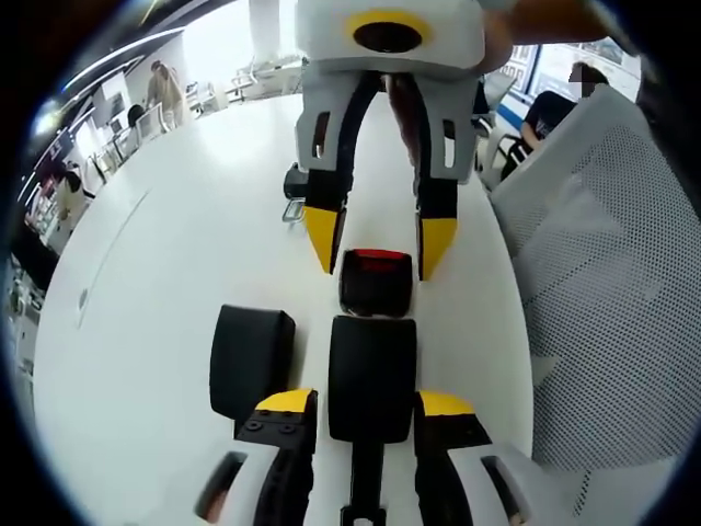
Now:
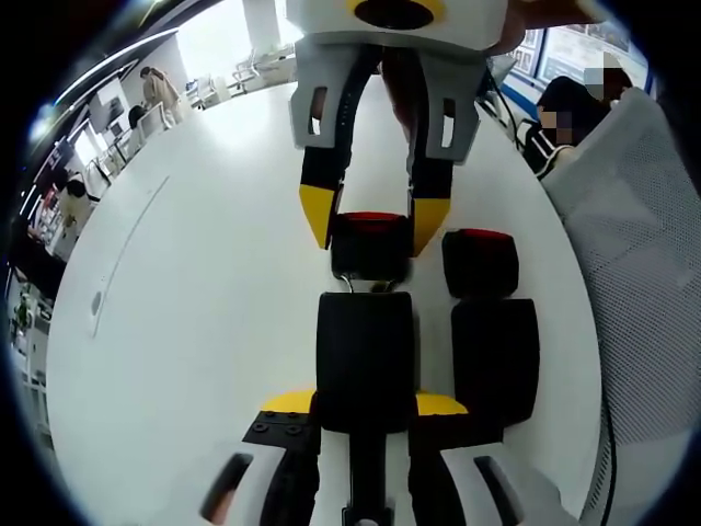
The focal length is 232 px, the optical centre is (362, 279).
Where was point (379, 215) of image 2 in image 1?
moved
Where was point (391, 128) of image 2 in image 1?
hidden
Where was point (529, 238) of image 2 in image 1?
[456, 252]
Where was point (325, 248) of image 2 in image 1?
moved
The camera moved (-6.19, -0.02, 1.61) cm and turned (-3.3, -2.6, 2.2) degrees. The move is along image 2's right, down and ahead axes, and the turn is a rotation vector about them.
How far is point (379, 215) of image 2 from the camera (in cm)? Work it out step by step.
In image 1: it moved, so can't triangulate
Depth by eye ≈ 14.1 cm
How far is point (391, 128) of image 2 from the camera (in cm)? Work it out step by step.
In image 1: hidden, so can't triangulate
Depth by eye ≈ 25.6 cm
